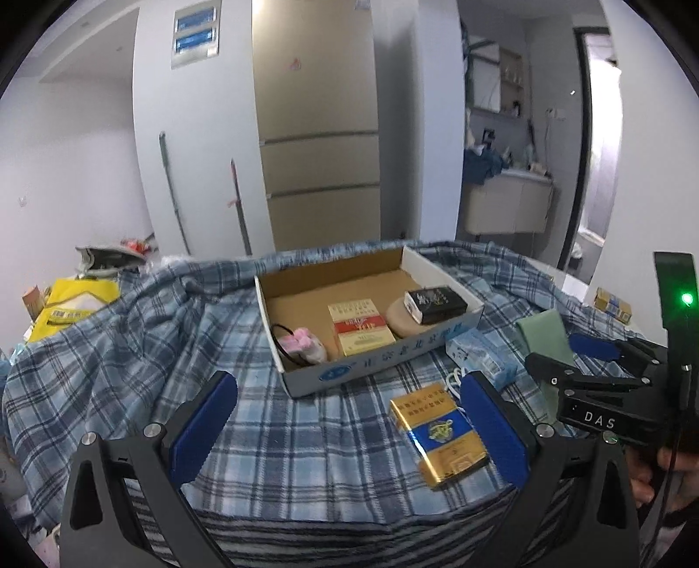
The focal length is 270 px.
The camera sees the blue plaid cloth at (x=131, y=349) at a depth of 27.9 cm.
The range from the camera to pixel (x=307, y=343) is 26.0 cm.
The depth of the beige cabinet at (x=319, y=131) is 98.1 cm.
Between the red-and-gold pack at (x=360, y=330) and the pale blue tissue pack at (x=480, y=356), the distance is 13.0 cm.
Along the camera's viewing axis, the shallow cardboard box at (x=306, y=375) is 22.5 cm out.
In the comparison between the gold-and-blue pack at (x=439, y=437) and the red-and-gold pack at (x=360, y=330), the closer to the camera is the gold-and-blue pack.
